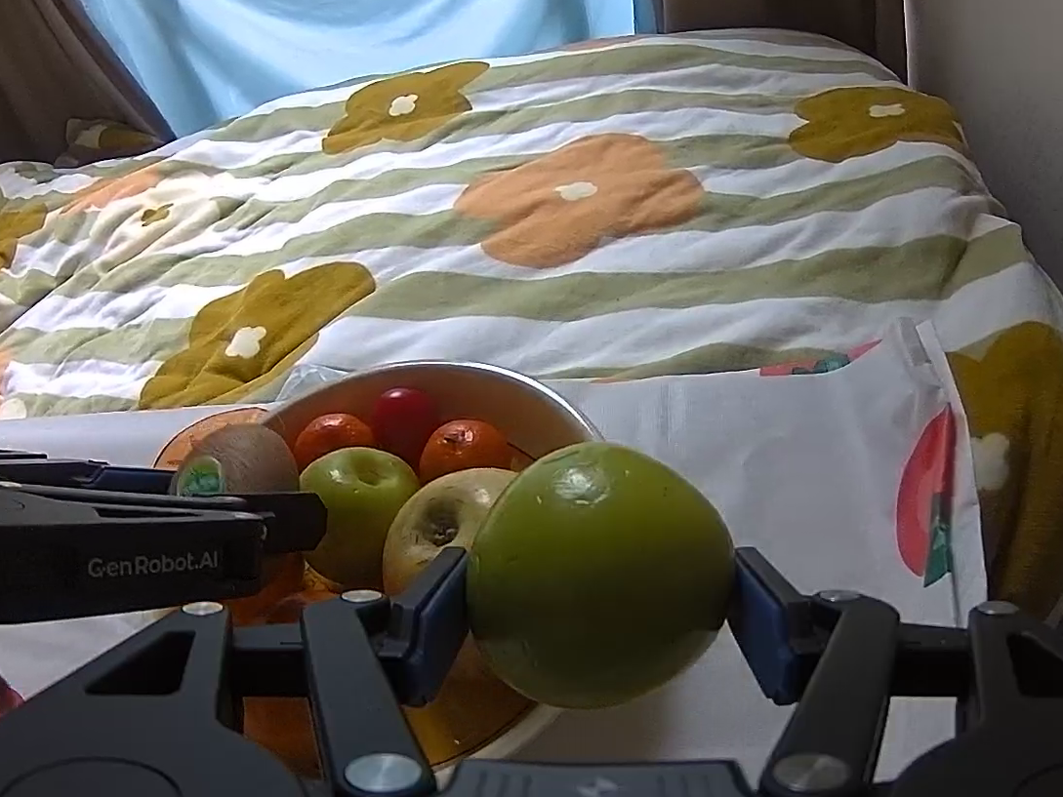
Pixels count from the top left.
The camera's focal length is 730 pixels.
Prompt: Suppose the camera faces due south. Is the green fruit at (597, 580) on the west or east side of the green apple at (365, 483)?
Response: west

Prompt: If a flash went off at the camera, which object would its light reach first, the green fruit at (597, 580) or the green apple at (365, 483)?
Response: the green fruit

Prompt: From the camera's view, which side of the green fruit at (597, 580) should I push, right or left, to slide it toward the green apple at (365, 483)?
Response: right

